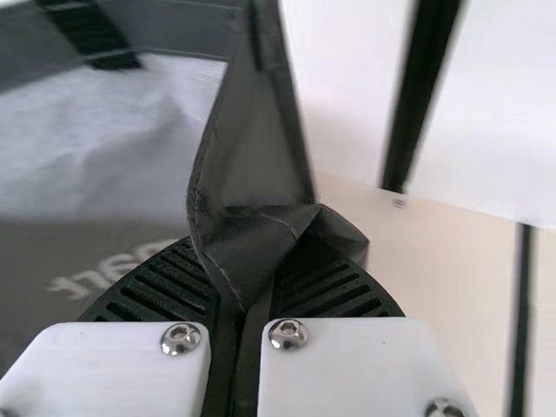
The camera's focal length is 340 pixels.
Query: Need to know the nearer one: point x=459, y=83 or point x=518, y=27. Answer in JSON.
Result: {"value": "point x=518, y=27"}
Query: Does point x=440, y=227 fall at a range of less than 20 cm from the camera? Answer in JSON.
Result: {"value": false}
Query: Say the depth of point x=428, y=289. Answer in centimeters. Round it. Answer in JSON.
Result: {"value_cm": 43}
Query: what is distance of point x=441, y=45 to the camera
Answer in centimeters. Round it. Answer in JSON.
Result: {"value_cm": 31}
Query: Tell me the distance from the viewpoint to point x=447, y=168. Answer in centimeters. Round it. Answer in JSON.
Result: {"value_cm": 44}
